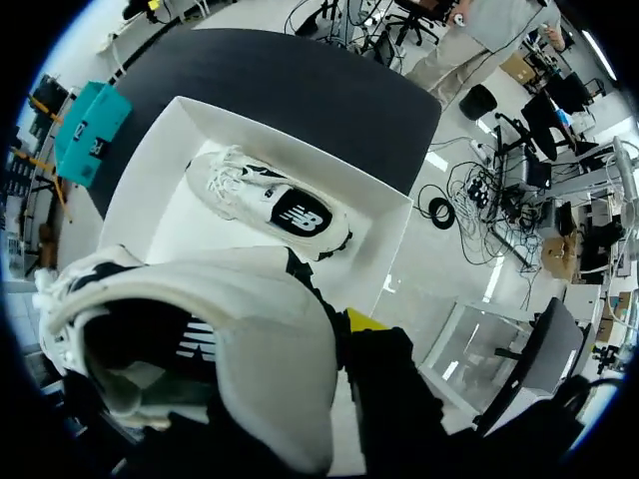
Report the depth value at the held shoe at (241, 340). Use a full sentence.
The distance between the camera and the held shoe at (241, 340) comes out to 2.3 inches.

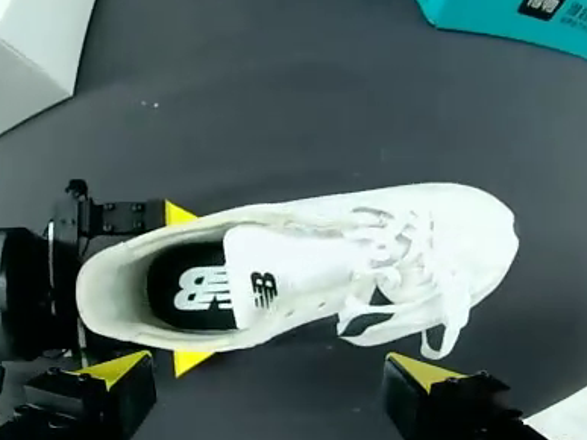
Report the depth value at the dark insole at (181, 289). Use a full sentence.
The distance between the camera and the dark insole at (181, 289) comes out to 8.1 inches.

